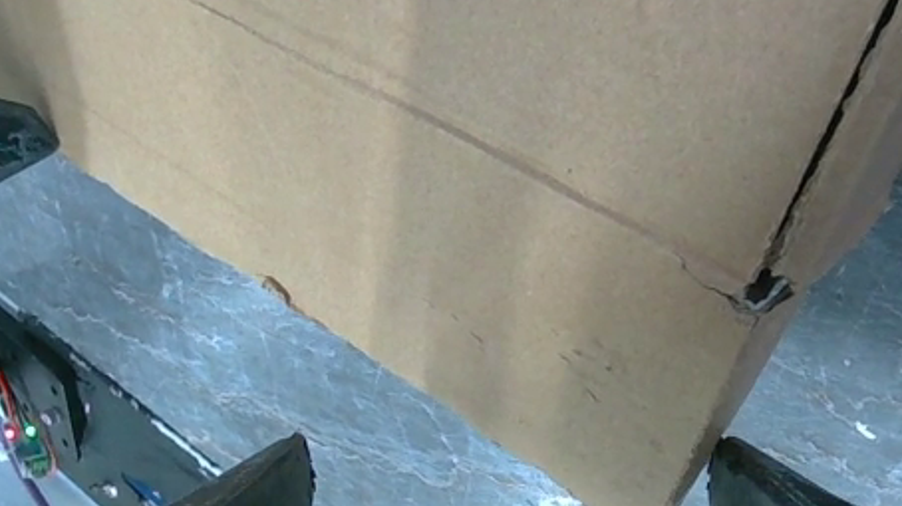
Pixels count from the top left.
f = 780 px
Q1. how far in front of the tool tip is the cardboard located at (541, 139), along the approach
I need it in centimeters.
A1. 1.5 centimeters.

